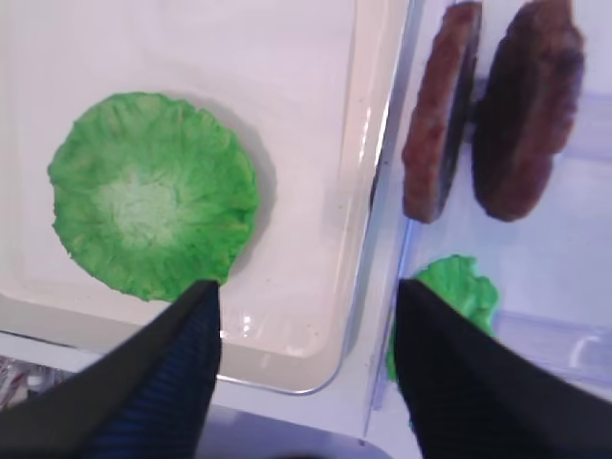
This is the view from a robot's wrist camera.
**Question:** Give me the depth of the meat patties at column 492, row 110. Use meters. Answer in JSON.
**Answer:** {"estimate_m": 0.210}

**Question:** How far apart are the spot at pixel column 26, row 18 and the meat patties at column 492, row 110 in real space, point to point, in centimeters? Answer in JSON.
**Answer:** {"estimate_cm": 26.0}

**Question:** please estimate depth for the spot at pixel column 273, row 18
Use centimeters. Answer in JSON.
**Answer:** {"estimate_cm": 25.1}

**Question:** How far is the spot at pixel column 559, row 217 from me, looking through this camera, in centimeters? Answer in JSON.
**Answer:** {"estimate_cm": 25.8}

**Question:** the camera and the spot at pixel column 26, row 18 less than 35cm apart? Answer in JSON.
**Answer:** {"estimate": true}

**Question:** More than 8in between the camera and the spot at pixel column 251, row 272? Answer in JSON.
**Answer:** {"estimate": true}

